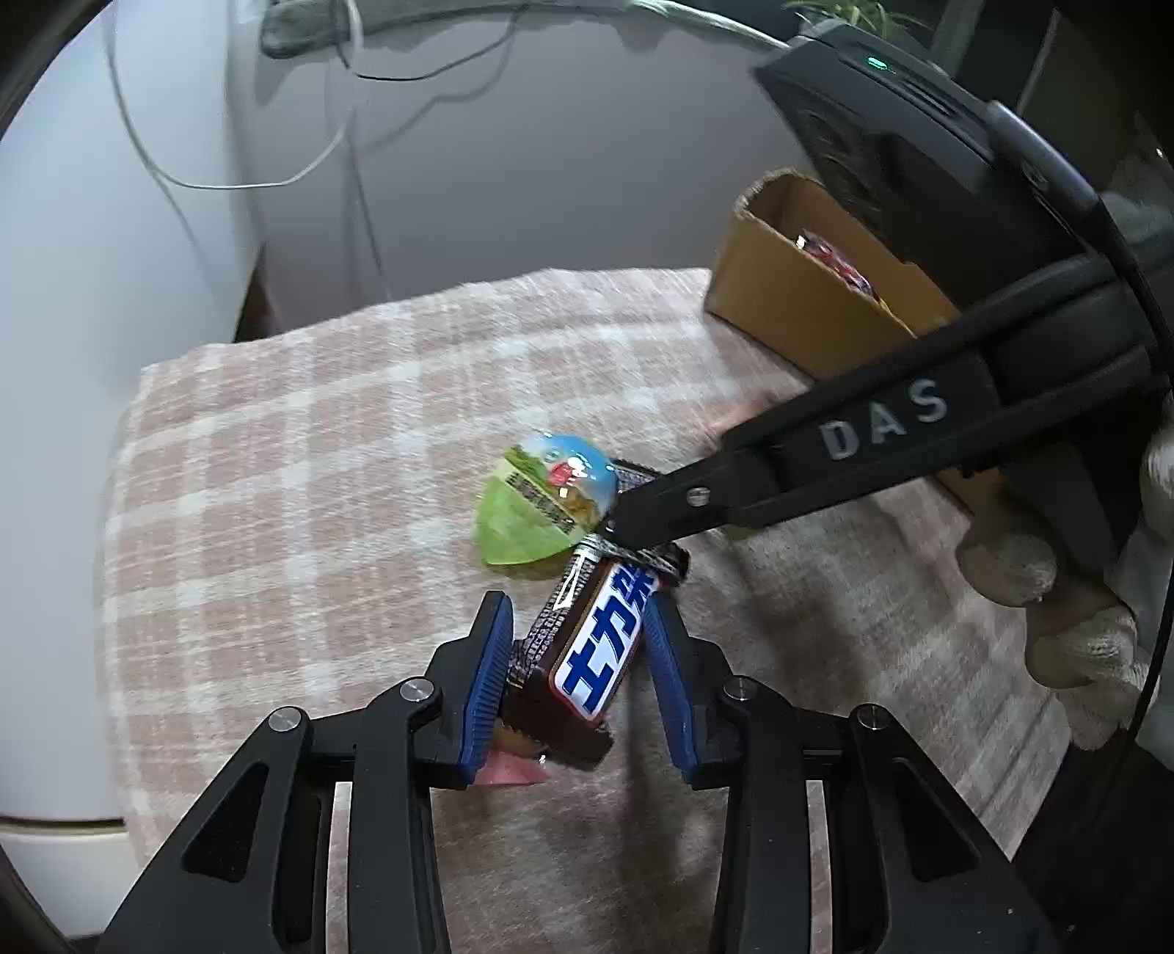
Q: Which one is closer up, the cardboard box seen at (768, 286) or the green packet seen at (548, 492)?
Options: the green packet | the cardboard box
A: the green packet
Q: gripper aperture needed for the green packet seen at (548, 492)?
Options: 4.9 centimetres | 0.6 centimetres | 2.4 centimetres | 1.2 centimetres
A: 4.9 centimetres
